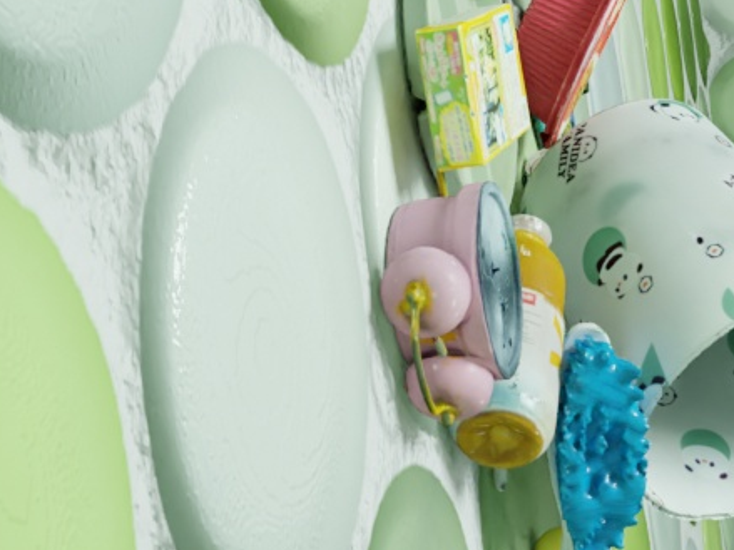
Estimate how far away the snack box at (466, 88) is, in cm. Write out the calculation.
Edge pixels: (462, 20), (484, 166)
Actual span ~ 9.3 cm
Apparent span = sqrt((484 - 462)**2 + (166 - 20)**2) = 148 px
Focal length ~ 1530 px
Distance from the camera = focal length * actual span / apparent span = 1530 * 9.3 / 148 = 96.1 cm
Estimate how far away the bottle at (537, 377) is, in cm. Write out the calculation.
Edge pixels: (547, 224), (481, 466)
Actual span ~ 16.5 cm
Apparent span = sqrt((547 - 481)**2 + (466 - 224)**2) = 251 px
Distance from the camera = focal length * actual span / apparent span = 1530 * 16.5 / 251 = 100.6 cm
